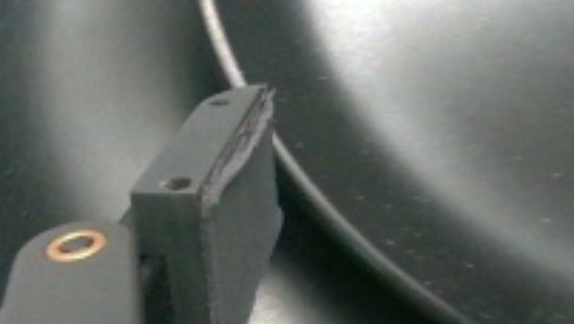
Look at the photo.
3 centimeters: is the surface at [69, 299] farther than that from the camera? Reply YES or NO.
YES
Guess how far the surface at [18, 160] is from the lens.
11.2 centimeters
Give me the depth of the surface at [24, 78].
12.2 centimeters
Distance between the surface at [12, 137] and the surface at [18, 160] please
0.5 centimeters
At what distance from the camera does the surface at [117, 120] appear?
12.7 centimeters
